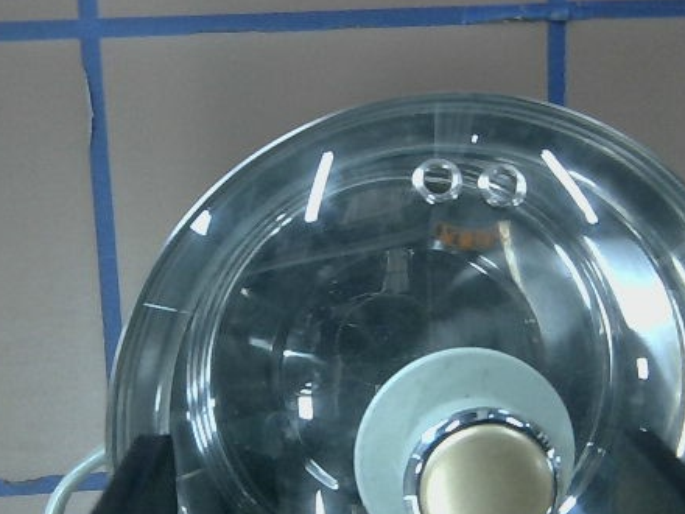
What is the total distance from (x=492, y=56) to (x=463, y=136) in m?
0.147

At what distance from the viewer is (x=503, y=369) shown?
0.220m

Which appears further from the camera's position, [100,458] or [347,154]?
[100,458]

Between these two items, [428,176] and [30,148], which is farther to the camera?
[30,148]

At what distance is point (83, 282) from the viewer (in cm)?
37.7

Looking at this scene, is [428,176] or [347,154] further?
[347,154]

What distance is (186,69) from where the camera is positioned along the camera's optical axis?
37.2cm

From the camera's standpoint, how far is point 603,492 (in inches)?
10.98

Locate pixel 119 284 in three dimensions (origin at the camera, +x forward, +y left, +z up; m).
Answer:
(0.378, 0.116, -0.014)

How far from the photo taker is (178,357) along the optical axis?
26.7 centimetres

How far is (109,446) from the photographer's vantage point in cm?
24.9

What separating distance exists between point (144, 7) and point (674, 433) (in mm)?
310

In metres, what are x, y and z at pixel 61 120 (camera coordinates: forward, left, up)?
(0.370, 0.142, 0.069)

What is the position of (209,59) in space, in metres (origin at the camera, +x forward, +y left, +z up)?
(0.372, 0.068, 0.100)

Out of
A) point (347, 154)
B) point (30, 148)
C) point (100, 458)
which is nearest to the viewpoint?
point (347, 154)

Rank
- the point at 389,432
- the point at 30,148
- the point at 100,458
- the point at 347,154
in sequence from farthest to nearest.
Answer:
the point at 30,148 > the point at 100,458 > the point at 347,154 > the point at 389,432

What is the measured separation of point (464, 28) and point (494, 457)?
0.824ft

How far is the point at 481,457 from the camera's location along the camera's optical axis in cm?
19.7

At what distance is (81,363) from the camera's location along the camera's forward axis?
0.380 m

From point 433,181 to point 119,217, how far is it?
0.203 m

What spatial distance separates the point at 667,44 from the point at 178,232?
11.15 inches

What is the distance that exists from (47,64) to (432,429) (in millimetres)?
279

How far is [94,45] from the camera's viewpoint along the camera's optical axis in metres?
0.369
